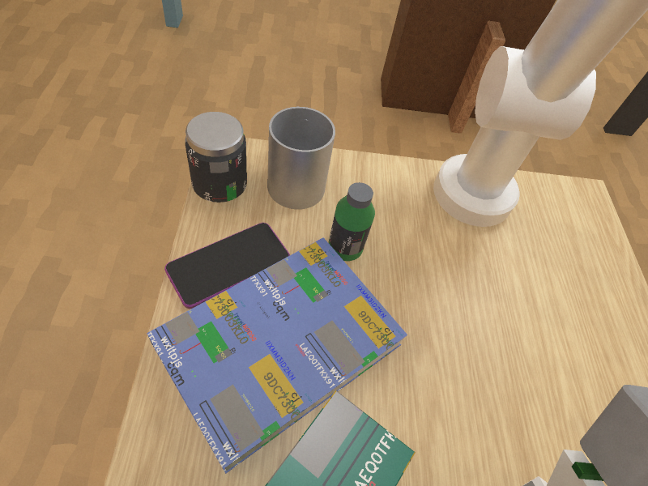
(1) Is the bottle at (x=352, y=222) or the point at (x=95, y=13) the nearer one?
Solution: the bottle at (x=352, y=222)
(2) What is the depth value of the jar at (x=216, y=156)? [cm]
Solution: 57.6 centimeters
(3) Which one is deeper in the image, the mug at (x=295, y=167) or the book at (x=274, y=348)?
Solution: the mug
